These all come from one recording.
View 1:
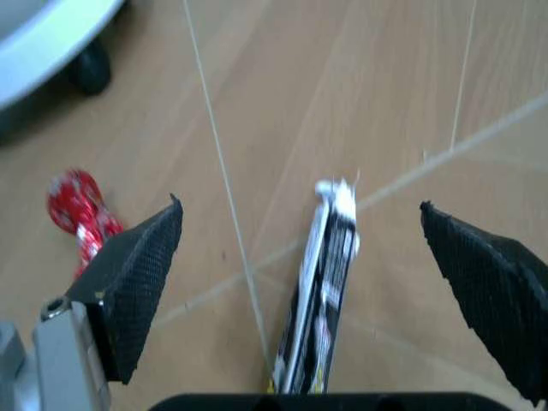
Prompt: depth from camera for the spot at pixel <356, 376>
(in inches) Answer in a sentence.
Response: The spot at pixel <356, 376> sits 8 inches from the camera.

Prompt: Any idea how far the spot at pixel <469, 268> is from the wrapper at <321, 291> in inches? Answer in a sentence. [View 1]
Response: In the real scene, the spot at pixel <469, 268> and the wrapper at <321, 291> are separated by 5 inches, point to point.

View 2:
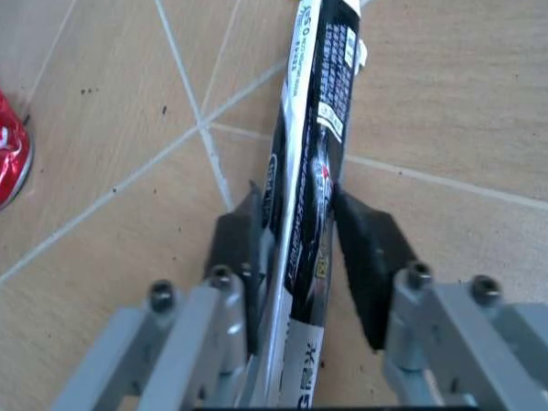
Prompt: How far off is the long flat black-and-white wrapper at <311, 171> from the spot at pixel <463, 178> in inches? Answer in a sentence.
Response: Going straight from the spot at pixel <463, 178> to the long flat black-and-white wrapper at <311, 171> covers 3 inches.

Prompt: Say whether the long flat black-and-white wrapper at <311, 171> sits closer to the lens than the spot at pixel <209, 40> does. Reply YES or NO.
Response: YES.

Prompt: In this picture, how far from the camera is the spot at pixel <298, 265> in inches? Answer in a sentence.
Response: Relative to the camera, the spot at pixel <298, 265> sits at a depth of 5 inches.

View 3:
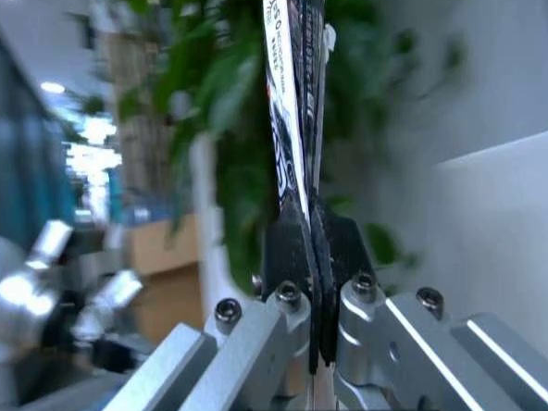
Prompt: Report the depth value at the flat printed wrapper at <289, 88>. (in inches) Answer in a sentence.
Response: In this image, the depth of the flat printed wrapper at <289, 88> is roughly 5 inches.

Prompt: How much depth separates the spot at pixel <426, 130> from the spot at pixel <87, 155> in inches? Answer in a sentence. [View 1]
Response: Relative to the camera, the spot at pixel <87, 155> is deeper than the spot at pixel <426, 130> by 5 inches.

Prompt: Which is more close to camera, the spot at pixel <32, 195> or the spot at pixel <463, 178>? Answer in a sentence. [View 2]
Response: Of the spot at pixel <463, 178> and the spot at pixel <32, 195>, the one nearer the lens is the spot at pixel <463, 178>.

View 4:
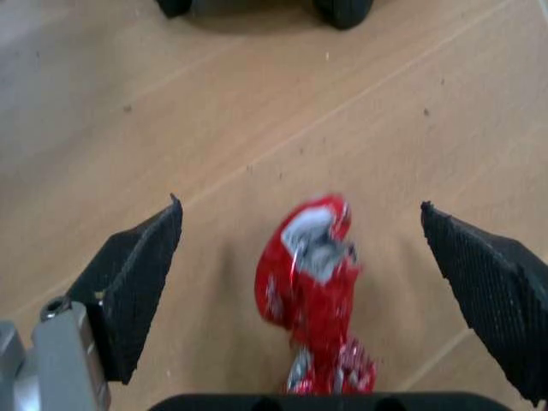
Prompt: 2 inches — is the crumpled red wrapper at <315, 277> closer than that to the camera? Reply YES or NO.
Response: NO.

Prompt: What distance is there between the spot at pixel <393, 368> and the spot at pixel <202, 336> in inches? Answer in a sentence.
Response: The 3D distance between the spot at pixel <393, 368> and the spot at pixel <202, 336> comes to 4 inches.

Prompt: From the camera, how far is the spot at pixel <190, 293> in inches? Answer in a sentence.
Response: The camera is separated from the spot at pixel <190, 293> by 7 inches.

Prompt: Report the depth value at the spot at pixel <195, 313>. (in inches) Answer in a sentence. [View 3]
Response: Along the camera's viewing axis, the spot at pixel <195, 313> is 53 inches out.

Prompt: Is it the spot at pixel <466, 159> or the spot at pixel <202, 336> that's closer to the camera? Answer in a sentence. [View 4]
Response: Between the spot at pixel <466, 159> and the spot at pixel <202, 336>, the one closer to the camera is the spot at pixel <202, 336>.

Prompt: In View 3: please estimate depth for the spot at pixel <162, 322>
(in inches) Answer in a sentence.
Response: Relative to the camera, the spot at pixel <162, 322> sits at a depth of 51 inches.

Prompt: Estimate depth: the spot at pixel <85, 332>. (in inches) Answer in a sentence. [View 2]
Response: The distance from the camera to the spot at pixel <85, 332> is 6 inches.

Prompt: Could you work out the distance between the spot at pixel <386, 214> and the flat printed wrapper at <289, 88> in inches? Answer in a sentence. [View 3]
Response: As the crow flies, the spot at pixel <386, 214> to the flat printed wrapper at <289, 88> is 40 inches.

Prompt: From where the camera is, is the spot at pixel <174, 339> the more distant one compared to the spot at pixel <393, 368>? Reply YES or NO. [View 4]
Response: YES.

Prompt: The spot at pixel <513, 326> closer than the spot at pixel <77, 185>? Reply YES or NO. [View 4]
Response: YES.

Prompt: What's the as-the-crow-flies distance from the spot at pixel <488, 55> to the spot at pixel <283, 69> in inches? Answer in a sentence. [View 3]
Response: The spot at pixel <283, 69> lies at a distance from the spot at pixel <488, 55> of about 32 inches.

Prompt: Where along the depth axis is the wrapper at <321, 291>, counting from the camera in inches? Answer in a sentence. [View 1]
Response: Along the camera's viewing axis, the wrapper at <321, 291> is 8 inches out.

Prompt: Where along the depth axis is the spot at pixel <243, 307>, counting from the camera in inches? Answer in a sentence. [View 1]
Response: By my estimate, the spot at pixel <243, 307> is 9 inches from the camera.

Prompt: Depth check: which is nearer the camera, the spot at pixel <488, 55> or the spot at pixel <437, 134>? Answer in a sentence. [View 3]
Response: In the depth comparison of the spot at pixel <488, 55> and the spot at pixel <437, 134>, the closer one is the spot at pixel <488, 55>.

